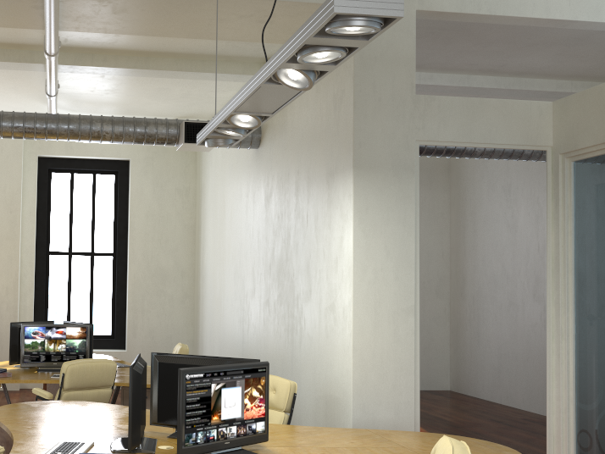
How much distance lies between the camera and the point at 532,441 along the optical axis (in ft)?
31.7

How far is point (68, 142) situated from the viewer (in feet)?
40.6

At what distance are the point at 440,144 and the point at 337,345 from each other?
1.90m

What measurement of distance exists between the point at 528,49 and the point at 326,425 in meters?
4.84

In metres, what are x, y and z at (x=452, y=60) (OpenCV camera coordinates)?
(1.67, -1.92, 9.32)

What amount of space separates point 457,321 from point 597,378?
299 inches

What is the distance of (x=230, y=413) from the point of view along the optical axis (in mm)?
4518

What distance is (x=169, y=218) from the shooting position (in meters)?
12.9

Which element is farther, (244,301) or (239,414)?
(244,301)

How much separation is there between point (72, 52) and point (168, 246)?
16.5 feet

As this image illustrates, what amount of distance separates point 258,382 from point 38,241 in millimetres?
8656

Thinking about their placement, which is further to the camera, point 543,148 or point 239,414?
point 543,148

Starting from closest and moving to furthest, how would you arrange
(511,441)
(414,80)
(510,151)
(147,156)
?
(414,80) → (511,441) → (510,151) → (147,156)

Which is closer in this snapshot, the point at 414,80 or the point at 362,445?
the point at 362,445

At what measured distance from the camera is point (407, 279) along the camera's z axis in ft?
21.5

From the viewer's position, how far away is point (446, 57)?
9.18 metres

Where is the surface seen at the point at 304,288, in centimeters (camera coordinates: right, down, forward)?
(1, 60, 750)

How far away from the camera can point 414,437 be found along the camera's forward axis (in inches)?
216

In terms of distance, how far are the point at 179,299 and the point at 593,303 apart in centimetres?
759

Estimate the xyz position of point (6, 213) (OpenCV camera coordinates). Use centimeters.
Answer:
(-483, -25, 1174)

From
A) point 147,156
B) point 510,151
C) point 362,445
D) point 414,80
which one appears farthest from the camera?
point 147,156

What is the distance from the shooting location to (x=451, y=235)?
47.4 feet

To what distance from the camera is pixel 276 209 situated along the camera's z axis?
847 centimetres
